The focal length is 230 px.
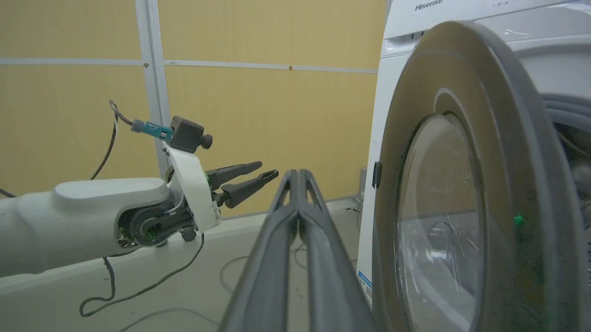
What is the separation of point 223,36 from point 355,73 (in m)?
0.638

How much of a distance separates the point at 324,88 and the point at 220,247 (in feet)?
2.888

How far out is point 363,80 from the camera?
3.827ft

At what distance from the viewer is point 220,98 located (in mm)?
953

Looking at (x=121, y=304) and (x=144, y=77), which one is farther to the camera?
(x=144, y=77)

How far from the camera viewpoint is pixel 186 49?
33.95 inches

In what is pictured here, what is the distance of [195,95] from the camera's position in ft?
3.004

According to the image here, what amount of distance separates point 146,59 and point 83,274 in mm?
879

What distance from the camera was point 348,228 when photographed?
3.620ft

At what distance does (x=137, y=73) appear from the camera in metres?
0.850

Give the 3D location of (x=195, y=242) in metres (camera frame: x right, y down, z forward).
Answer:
(-0.467, 0.365, 1.071)

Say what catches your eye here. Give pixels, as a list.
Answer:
- door (439, 207)

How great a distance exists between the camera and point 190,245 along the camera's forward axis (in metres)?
1.050

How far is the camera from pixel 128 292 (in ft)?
2.598

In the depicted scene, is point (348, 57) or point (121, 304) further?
point (348, 57)

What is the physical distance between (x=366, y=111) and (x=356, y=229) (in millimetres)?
629

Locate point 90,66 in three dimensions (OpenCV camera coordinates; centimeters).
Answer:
(-74.1, -36.4, 79.3)

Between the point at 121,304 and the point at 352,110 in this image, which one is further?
the point at 352,110
